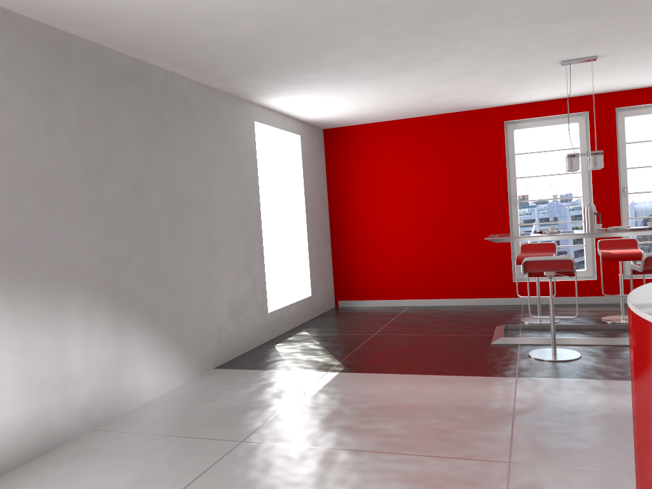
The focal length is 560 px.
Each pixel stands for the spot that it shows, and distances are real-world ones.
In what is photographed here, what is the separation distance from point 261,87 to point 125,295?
2508mm

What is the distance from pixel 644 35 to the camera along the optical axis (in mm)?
4640

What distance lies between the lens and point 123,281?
4.06 m

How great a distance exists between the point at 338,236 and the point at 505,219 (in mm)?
2332

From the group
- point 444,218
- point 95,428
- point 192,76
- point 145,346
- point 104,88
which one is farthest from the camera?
point 444,218

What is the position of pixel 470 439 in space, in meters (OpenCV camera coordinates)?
(0.80, 1.08, 3.13)

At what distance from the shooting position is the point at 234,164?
5.67 metres

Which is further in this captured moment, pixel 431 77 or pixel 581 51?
pixel 431 77

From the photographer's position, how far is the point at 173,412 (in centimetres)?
394

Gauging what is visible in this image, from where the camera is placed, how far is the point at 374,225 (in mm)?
8022

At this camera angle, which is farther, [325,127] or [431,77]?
[325,127]

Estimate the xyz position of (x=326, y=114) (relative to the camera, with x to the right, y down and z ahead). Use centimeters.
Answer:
(1, -163, 708)

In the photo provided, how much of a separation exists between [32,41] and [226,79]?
1921 mm

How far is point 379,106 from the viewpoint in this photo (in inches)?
269

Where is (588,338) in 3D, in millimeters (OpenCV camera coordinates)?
(2369, 847, 5093)

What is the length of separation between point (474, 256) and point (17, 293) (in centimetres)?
575

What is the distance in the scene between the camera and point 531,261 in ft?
15.1

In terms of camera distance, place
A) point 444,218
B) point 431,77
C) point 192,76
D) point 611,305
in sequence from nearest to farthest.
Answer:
point 192,76 < point 431,77 < point 611,305 < point 444,218

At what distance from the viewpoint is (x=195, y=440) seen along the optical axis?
3.38m

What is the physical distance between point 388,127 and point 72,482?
20.1 feet

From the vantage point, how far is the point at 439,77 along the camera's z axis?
557cm

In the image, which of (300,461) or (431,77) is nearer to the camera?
(300,461)

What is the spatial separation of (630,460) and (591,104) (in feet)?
17.7
